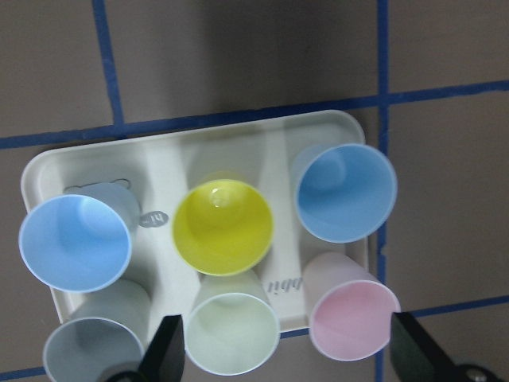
Say the move that gets the fingers lined up with the pale blue cup at x=345, y=182. [cm]
=> right by 6.6 centimeters / up by 4.6 centimeters
What's the remaining forward stroke to the pale blue cup at x=345, y=182? [cm]
=> 18.0 centimeters
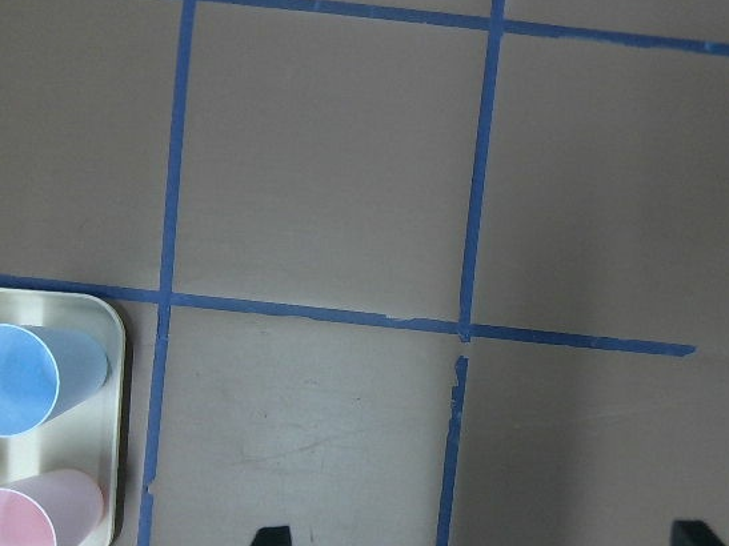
What's the remaining forward stroke to the pale blue cup? [cm]
=> 31.1 centimeters
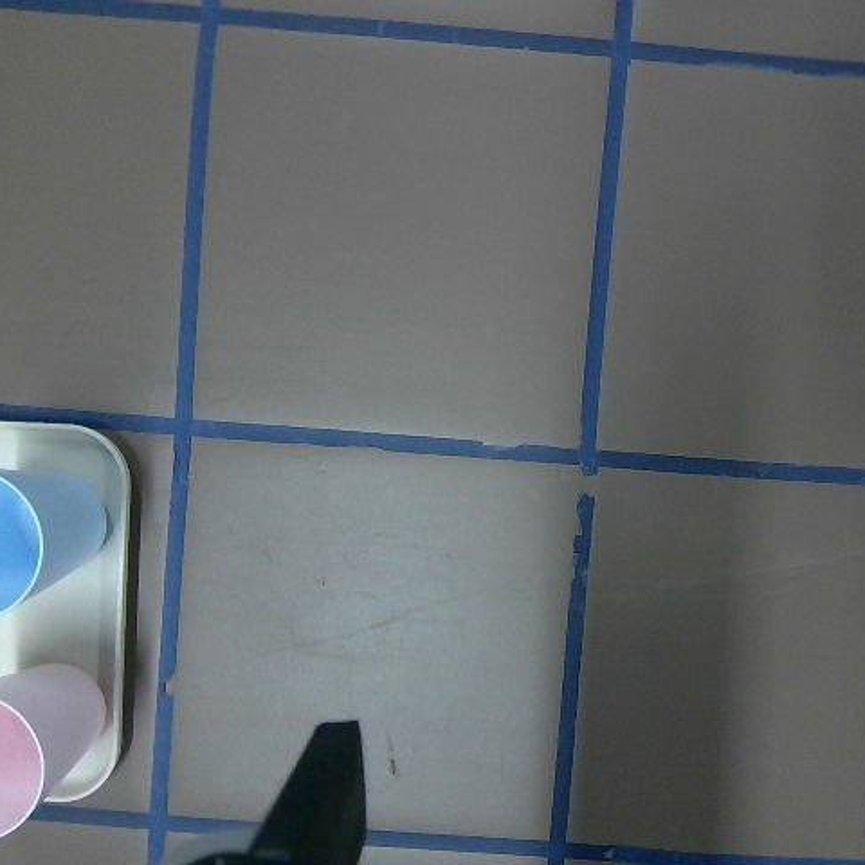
What's the remaining forward stroke to the pale blue cup? [cm]
=> 24.8 centimeters
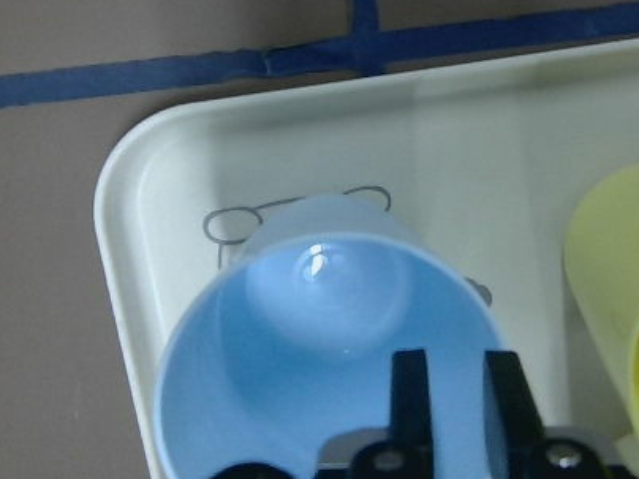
What's the remaining forward stroke to the pale blue cup at x=276, y=361? [cm]
=> 5.3 centimeters
